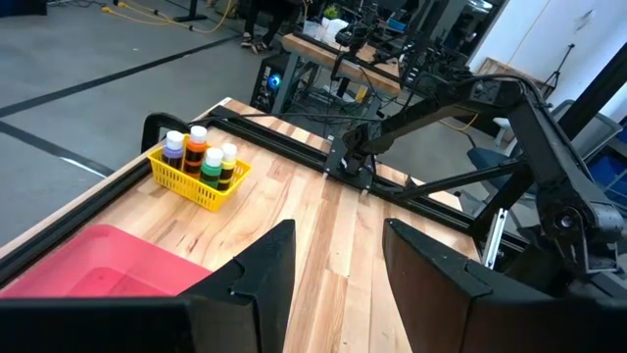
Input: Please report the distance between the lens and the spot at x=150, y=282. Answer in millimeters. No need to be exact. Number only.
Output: 418
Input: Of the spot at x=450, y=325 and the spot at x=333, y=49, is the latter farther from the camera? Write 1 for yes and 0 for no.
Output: 1
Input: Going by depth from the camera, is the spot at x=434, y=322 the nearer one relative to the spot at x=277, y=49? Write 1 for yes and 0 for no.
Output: 1
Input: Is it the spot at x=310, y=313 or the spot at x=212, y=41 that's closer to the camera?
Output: spot at x=310, y=313
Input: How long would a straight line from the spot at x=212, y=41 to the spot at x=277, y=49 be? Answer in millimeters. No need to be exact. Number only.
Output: 917
